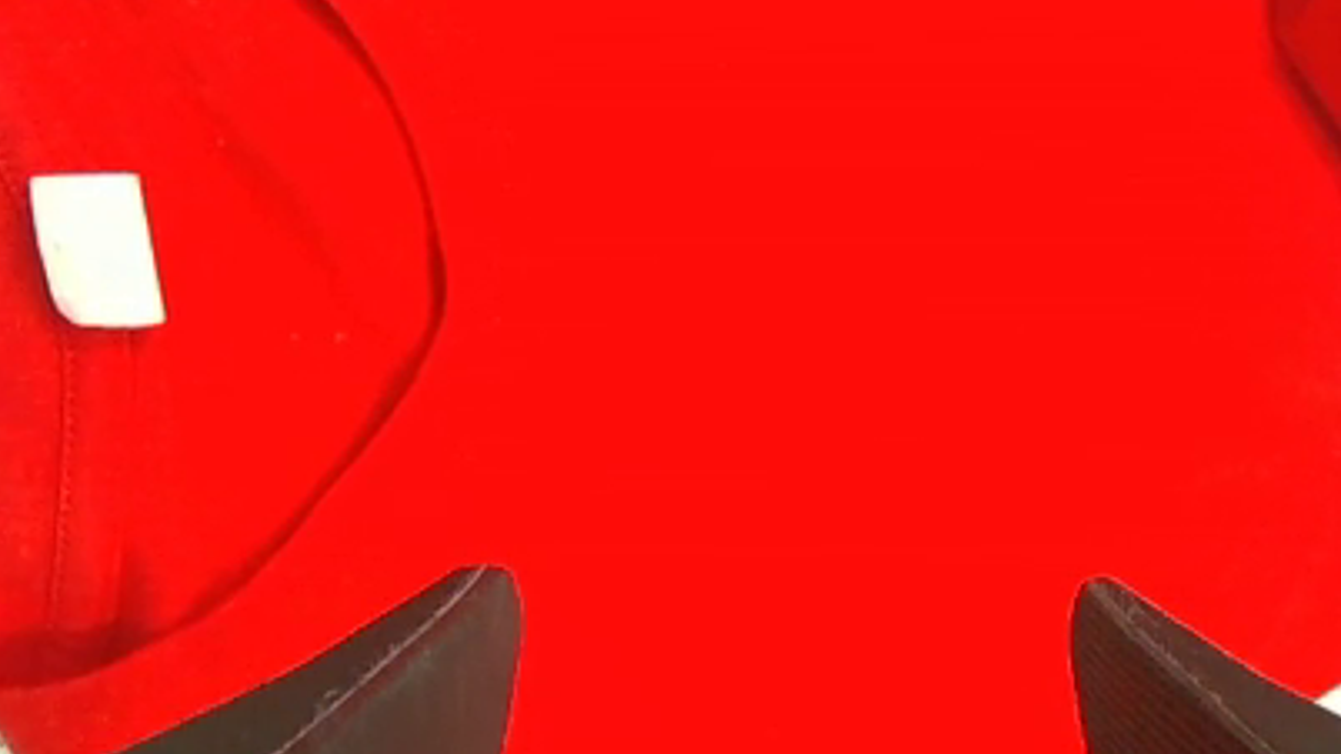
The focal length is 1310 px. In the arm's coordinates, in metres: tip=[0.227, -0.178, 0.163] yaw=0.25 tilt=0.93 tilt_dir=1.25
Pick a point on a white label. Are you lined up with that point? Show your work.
White label: pixel (91, 228)
Going straight down, the gripper lands at: (375, 458)
Error right in the image: about -0.050 m
Error up in the image: about 0.045 m
Image right, in the arm's axes = (cos(yaw), sin(yaw)) = (cos(0.25), sin(0.25)) = (0.969, 0.247)
Image up, in the arm's axes = (-sin(yaw), cos(yaw)) = (-0.247, 0.969)
Move = error right * image right + error up * image up = -0.050 * (0.969, 0.247) + 0.045 * (-0.247, 0.969) = (-0.060, 0.031) m
Goal = tip + move = (0.227, -0.178) + (-0.060, 0.031) = (0.167, -0.147) m
Length of the move = sqrt((-0.060)^2 + 0.031^2) = 0.068 m
Lined up (within 0.02 m)? 0.068 >= 0.02, so no
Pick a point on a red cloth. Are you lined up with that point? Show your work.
Red cloth: pixel (815, 151)
Going straight down, the gripper lands at: (375, 458)
Error right in the image: about 0.107 m
Error up in the image: about 0.066 m
Image right, in the arm's axes = (cos(yaw), sin(yaw)) = (cos(0.25), sin(0.25)) = (0.969, 0.247)
Image up, in the arm's axes = (-sin(yaw), cos(yaw)) = (-0.247, 0.969)
Move = error right * image right + error up * image up = 0.107 * (0.969, 0.247) + 0.066 * (-0.247, 0.969) = (0.087, 0.090) m
Goal = tip + move = (0.227, -0.178) + (0.087, 0.090) = (0.314, -0.088) m
Length of the move = sqrt(0.087^2 + 0.090^2) = 0.125 m
Lined up (within 0.02 m)? 0.125 >= 0.02, so no
